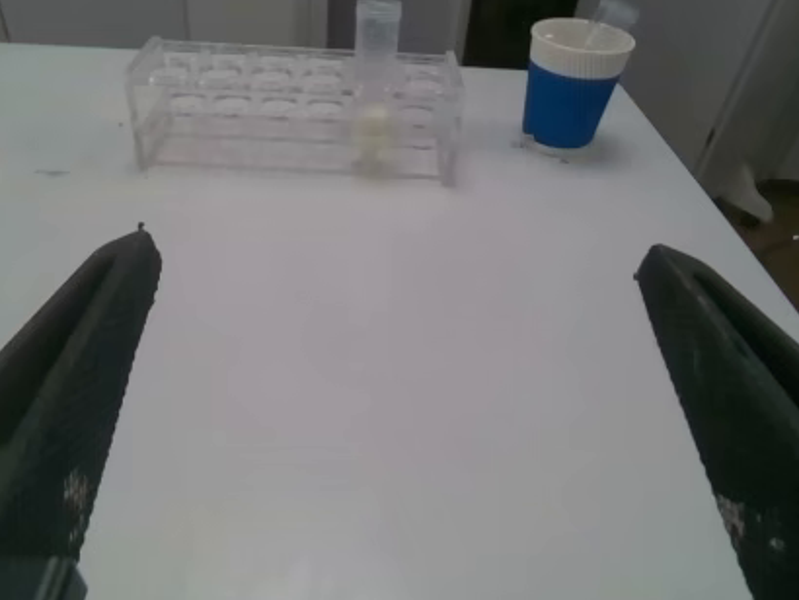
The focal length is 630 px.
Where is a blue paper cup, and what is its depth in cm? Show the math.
Location: (577, 65)
Edges: (572, 147), (585, 19)
Apparent size = sqrt((585 - 572)^2 + (147 - 19)^2) = 129 px
Actual size ≈ 10.2 cm
Depth = focal length * actual size / apparent size = 630 * 10.2 / 129 = 49.8 cm
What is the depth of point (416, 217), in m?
0.438
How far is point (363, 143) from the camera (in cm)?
46.8
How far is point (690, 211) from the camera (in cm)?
46.0
